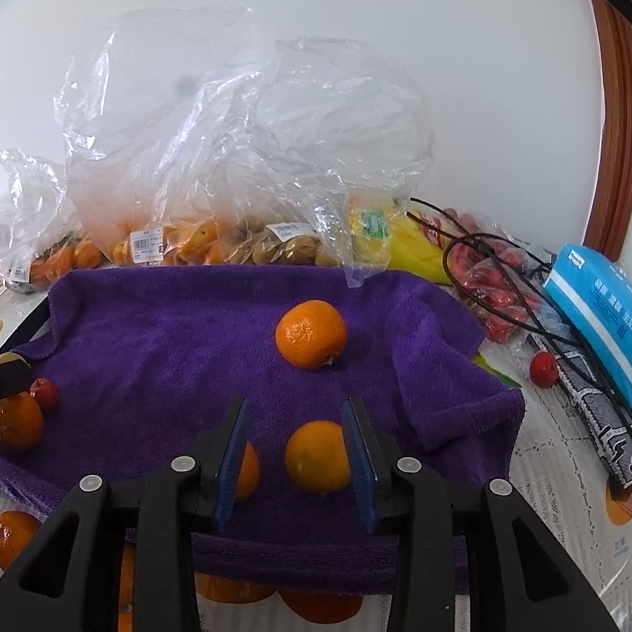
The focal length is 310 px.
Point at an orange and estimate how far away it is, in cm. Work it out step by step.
Pixel: (310, 334)
Edge pixels: (286, 360), (336, 310)
Apparent size = √((336 - 286)² + (360 - 310)²) = 71 px
Real size ≈ 4.3 cm
Depth = focal length · real size / apparent size = 310 · 4.3 / 71 = 18.8 cm
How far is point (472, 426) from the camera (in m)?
0.119
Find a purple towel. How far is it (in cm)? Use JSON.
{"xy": [147, 355], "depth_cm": 21.0}
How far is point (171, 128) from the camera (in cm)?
20.0
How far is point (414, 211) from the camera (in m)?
0.326
